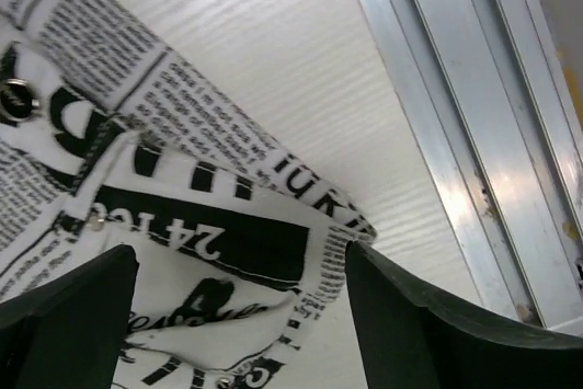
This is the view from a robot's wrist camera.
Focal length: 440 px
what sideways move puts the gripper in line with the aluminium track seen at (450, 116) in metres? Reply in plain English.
0.087 m right to line up with the aluminium track seen at (450, 116).

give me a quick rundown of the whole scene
A black and white garment with a newspaper-style print lies bunched up on a pale surface, with a few metal snaps or buttons showing. Two dark gripper fingers come in from the bottom edge, over the fabric. A silvery metal rail with long grooves runs down the right side.

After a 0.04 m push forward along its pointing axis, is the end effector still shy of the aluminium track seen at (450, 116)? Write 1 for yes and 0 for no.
1

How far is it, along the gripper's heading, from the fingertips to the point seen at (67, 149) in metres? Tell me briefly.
0.051 m forward.

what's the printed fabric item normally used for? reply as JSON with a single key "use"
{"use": "worn as clothing"}

